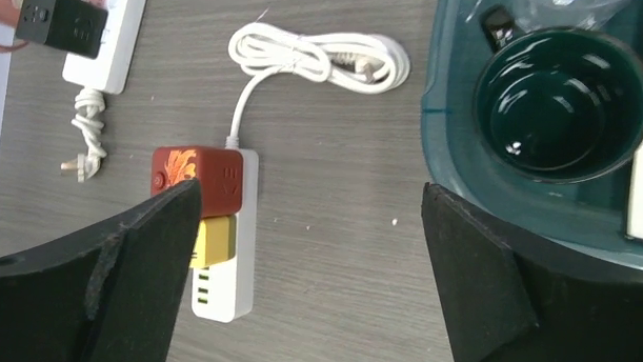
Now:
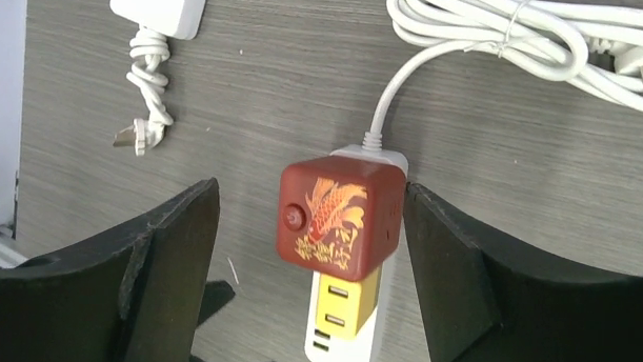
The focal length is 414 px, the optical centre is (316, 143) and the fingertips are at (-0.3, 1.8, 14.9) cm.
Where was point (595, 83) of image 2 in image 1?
[342, 80]
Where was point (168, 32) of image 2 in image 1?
[101, 87]
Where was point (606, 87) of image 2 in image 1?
[347, 81]
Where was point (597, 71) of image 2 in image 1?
[342, 72]
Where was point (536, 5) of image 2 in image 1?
[303, 39]
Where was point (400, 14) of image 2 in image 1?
[238, 56]
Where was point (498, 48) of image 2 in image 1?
[292, 68]
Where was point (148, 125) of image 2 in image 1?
[87, 158]
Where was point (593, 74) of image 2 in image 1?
[339, 74]
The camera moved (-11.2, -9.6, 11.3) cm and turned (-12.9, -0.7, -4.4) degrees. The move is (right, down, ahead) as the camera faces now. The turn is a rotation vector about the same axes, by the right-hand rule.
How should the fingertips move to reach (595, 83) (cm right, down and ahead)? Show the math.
In image 1: (342, 80)
Lens distortion: small
Without the rotation = (342, 80) rotated by (12.9, 0.7, 4.4) degrees = (358, -18)
Parallax in x = 358 - 595 = -237 px
Pixels from centre = 358 - 316 = 42 px
Depth = (focal length × move right - pixels from centre × move ahead) / parallax = (414 × (-11.2) - 42 × 11.3) / (-237) = (-4636.8 - 474.6) / (-237) = -5111.4 / (-237) = 21.6 cm
Right of the camera ≈ 14.8 cm
Down from the camera ≈ -3.2 cm
From the fingertips = (right, down, depth) - fingertips = (14.8, -3.2, 21.6) - (-0.3, 1.8, 14.9) = (15.1, -5.0, 6.7) cm
Is that point where the fingertips would close? no
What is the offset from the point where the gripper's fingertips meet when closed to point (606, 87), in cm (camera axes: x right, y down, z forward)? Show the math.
In image 1: (347, 81)
Lens distortion: small
Without the rotation = (347, 81) rotated by (12.9, 0.7, 4.4) degrees = (363, -16)
Parallax in x = 363 - 606 = -243 px
Pixels from centre = 363 - 316 = 47 px
Depth = (focal length × move right - pixels from centre × move ahead) / parallax = (414 × (-11.2) - 47 × 11.3) / (-243) = (-4636.8 - 531.1) / (-243) = -5167.9 / (-243) = 21.3 cm
Right of the camera ≈ 15.2 cm
Down from the camera ≈ -2.9 cm
From the fingertips = (right, down, depth) - fingertips = (15.2, -2.9, 21.3) - (-0.3, 1.8, 14.9) = (15.5, -4.7, 6.4) cm
Is that point where the fingertips would close? no
